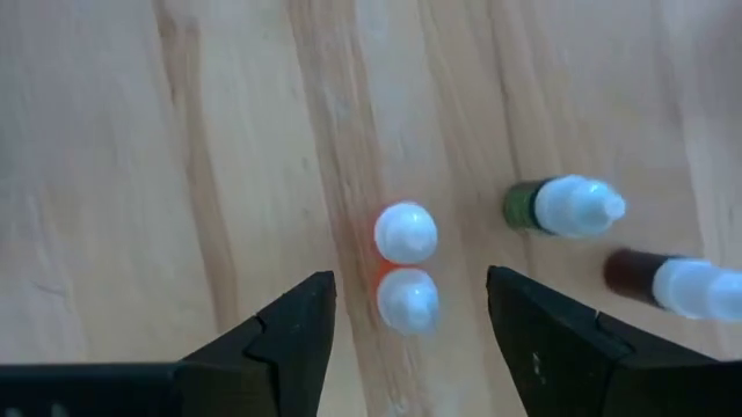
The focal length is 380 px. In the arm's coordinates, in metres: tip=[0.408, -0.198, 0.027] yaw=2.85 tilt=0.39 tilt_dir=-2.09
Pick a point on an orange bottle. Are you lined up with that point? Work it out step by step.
Orange bottle: at (405, 235)
Spot straight below the gripper: (408, 278)
Error right in the picture ≈ -0.004 m
Error up in the picture ≈ 0.013 m
Picture right, in the arm's axes = (cos(yaw), sin(yaw)) = (cos(2.85), sin(2.85)) = (-0.958, 0.287)
Picture up, in the arm's axes = (-sin(yaw), cos(yaw)) = (-0.287, -0.958)
Move = error right × picture right + error up × picture up = -0.004 × (-0.958, 0.287) + 0.013 × (-0.287, -0.958) = (0.000, -0.014) m
New position = tip + move = (0.408, -0.198) + (0.000, -0.014) = (0.408, -0.212) m
Distance to move = √(0.000² + (-0.014)²) = 0.014 m
Lined up (within 0.02 m)? 0.014 < 0.02, so yes
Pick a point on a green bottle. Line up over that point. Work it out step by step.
Green bottle: at (545, 207)
Spot straight below the gripper: (408, 278)
Error right in the picture ≈ 0.039 m
Error up in the picture ≈ 0.021 m
Picture right, in the arm's axes = (cos(yaw), sin(yaw)) = (cos(2.85), sin(2.85)) = (-0.958, 0.287)
Picture up, in the arm's axes = (-sin(yaw), cos(yaw)) = (-0.287, -0.958)
Move = error right × picture right + error up × picture up = 0.039 × (-0.958, 0.287) + 0.021 × (-0.287, -0.958) = (-0.043, -0.009) m
New position = tip + move = (0.408, -0.198) + (-0.043, -0.009) = (0.365, -0.207) m
Distance to move = √((-0.043)² + (-0.009)²) = 0.044 m
Lined up to begin with (within 0.02 m)? 0.044 ≥ 0.02, so no
